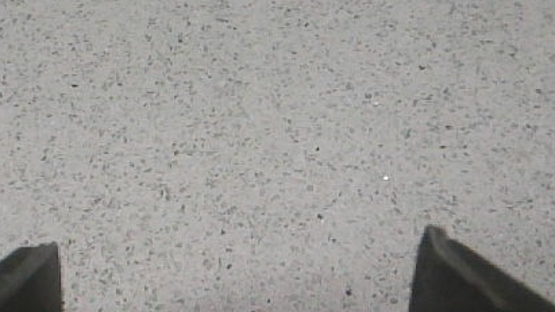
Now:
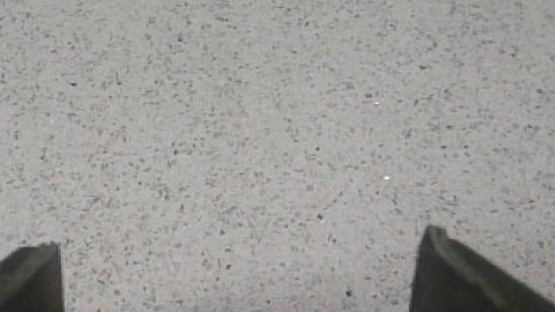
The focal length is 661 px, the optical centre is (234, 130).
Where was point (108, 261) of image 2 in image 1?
[110, 261]
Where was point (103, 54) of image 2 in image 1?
[103, 55]
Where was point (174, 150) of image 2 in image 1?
[175, 151]
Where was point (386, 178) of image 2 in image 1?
[386, 178]
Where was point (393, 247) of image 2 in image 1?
[392, 247]
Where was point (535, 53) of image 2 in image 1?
[534, 53]
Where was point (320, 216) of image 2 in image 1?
[320, 216]
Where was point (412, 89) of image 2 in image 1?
[411, 90]
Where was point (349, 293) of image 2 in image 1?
[348, 292]
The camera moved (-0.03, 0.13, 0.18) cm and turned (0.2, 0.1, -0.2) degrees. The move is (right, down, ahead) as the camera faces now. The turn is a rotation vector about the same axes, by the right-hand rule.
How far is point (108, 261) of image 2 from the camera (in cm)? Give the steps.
In image 1: (110, 261)
Lens distortion: small
With the camera's turn undone = (110, 261) rotated by (-0.2, -0.1, 0.2) degrees = (108, 263)
Shift in y = 263 - 261 = 2 px, too small to triangulate
Depth ≈ 26.3 cm
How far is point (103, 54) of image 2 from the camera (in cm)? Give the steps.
In image 1: (103, 55)
Lens distortion: small
With the camera's turn undone = (103, 55) rotated by (-0.2, -0.1, 0.2) degrees = (102, 57)
Shift in y = 57 - 54 = 3 px, too small to triangulate
Depth ≈ 31.7 cm
